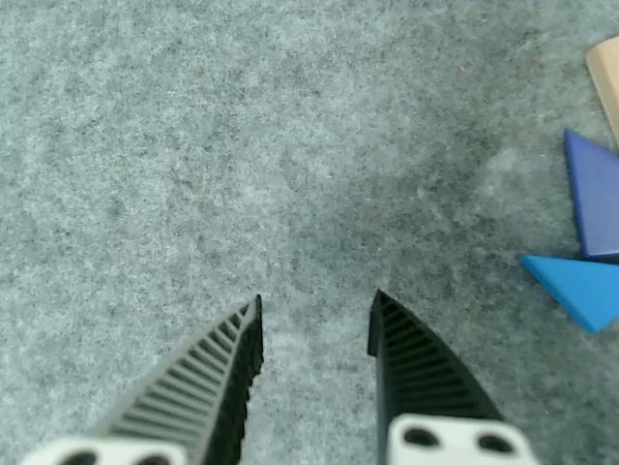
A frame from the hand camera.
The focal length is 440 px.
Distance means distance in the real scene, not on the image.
What's the spatial distance between the spot at pixel (407, 397) and the spot at pixel (409, 292)?
7.0 centimeters.
Tell me the distance from the viewpoint to the spot at pixel (171, 278).
16.1 centimeters.
how far away is the spot at pixel (407, 397) from the camera in this shot
8.5 centimeters.
distance from the spot at pixel (147, 256) to the spot at pixel (565, 296)?
14.0 centimeters.
